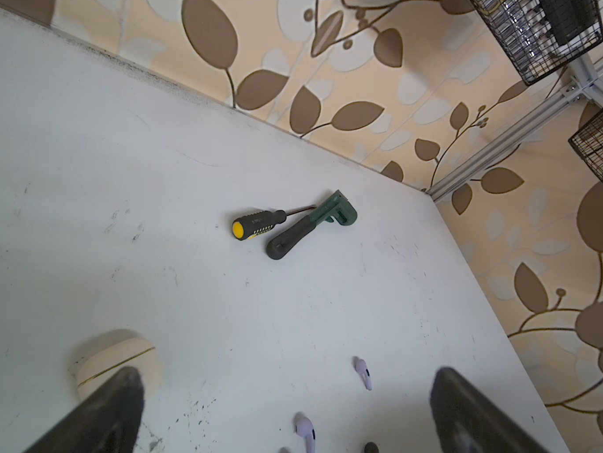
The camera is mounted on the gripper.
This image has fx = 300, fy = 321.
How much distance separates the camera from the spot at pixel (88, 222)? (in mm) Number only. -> 269
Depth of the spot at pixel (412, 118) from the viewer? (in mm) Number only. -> 681
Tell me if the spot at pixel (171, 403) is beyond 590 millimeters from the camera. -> no
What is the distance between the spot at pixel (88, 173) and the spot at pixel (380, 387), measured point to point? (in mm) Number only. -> 412
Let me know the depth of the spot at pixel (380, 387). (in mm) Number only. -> 388
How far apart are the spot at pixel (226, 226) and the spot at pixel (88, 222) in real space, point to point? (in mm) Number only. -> 145
